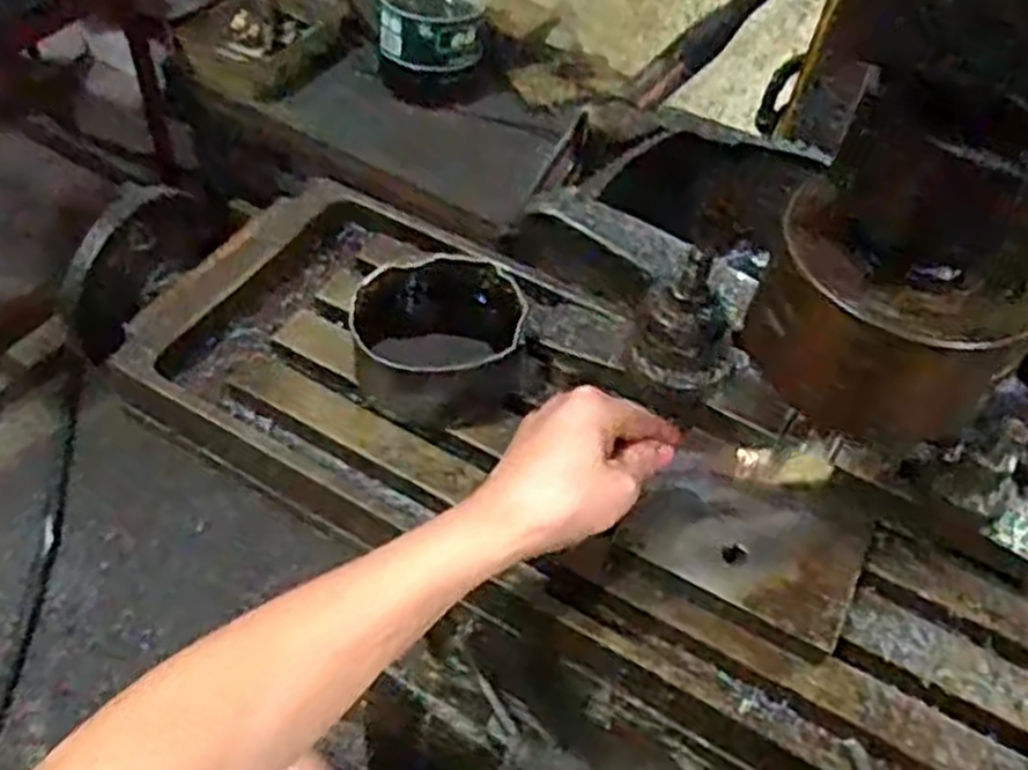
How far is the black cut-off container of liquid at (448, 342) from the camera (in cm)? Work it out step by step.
Edges: (347, 325), (525, 325)
Actual span ≈ 11.7 cm
Span in pixels = 525 - 347 = 178 px
Focal length ≈ 910 px
Depth = focal length × actual span / span in pixels = 910 × 11.7 / 178 = 59.8 cm
